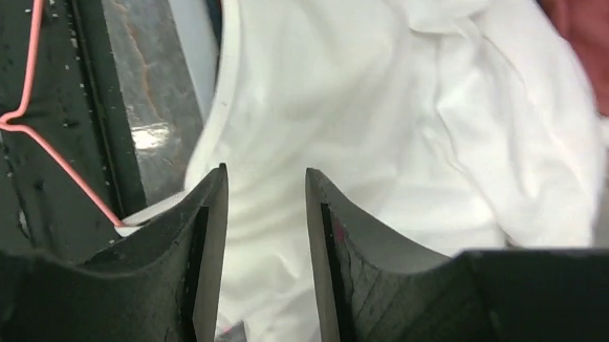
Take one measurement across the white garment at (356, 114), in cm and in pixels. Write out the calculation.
True size ≈ 18.4 cm
Edges: (210, 117), (594, 110)
Size in the image = √((594 - 210)² + (117 - 110)²) = 384 px
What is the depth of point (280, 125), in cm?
18.1
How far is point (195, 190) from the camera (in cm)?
11.9
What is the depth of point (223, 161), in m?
0.19
